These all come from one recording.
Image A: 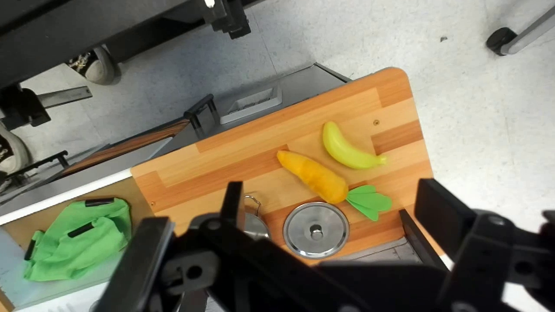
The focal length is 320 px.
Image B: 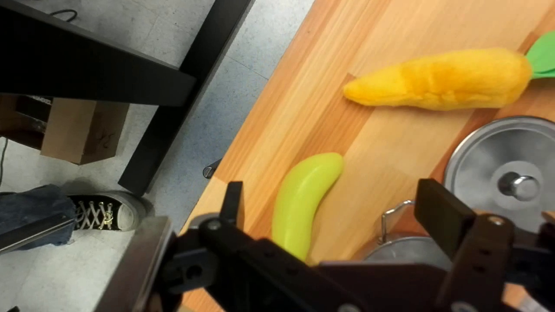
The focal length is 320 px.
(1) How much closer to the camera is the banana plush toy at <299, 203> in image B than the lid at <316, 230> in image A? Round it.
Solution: 24 centimeters
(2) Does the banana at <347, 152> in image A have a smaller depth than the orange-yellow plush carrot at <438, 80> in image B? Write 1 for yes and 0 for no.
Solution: 0
